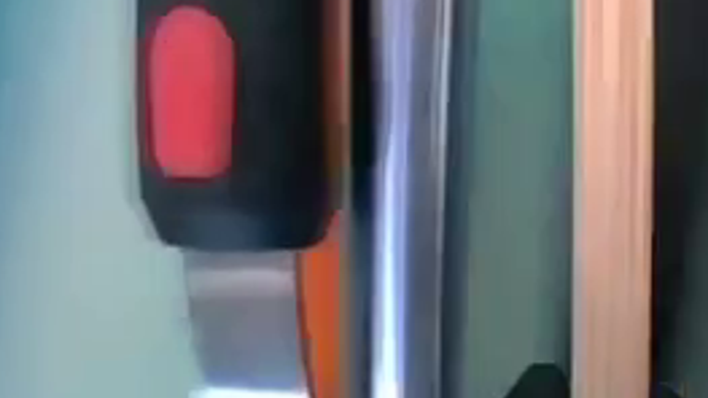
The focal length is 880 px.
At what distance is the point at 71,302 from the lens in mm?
187

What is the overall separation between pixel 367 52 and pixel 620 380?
0.169 feet

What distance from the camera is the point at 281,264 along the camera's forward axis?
0.104 meters

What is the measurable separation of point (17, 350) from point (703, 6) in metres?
0.149

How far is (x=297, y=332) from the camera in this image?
0.105 meters

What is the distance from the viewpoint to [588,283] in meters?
0.075

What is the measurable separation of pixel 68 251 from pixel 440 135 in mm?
107

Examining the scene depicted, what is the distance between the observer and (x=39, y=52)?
0.664 feet

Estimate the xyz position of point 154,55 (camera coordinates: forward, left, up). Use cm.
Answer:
(10.1, 2.1, 1.5)

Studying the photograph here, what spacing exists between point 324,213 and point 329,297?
0.45 inches

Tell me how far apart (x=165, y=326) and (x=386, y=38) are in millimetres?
93

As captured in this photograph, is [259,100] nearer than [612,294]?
No

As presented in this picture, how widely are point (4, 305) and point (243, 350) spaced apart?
0.103 metres

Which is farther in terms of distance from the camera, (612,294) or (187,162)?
(187,162)

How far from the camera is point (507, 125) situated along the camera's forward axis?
0.526 ft

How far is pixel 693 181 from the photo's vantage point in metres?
0.108

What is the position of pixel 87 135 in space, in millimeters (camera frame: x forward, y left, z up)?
(194, 53, 12)

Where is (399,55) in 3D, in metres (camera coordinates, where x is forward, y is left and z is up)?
(0.106, -0.006, 0.017)

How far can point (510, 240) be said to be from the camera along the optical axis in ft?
0.511

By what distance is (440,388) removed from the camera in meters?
0.111
